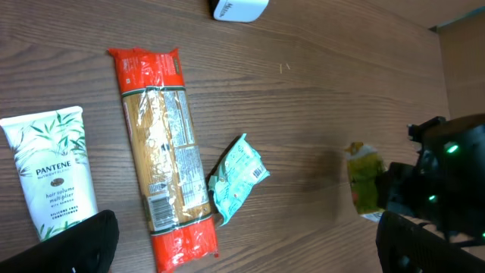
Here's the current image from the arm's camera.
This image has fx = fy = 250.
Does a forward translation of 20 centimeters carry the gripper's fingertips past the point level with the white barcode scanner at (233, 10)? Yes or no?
no
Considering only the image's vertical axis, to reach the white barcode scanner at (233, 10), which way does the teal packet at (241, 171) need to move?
up
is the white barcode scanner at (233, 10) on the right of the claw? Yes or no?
no
